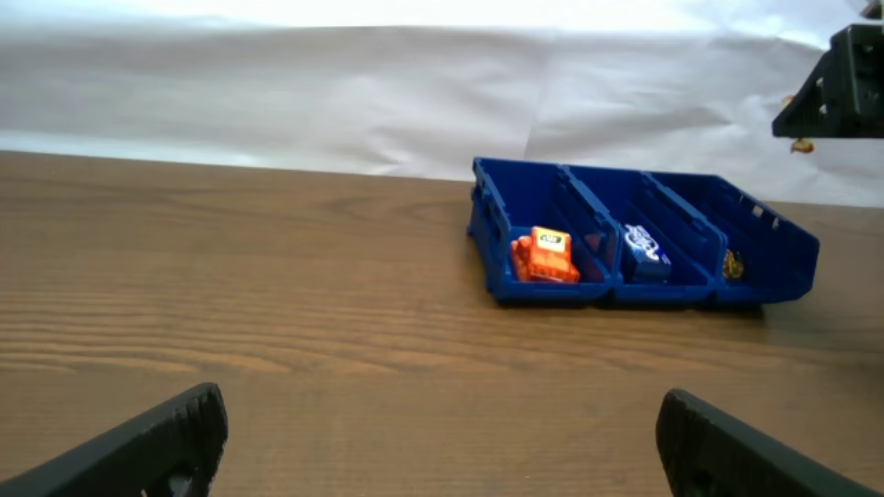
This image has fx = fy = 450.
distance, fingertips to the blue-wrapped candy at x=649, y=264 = 14 inches
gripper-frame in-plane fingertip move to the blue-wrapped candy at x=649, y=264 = right: 7 inches and down: 5 inches
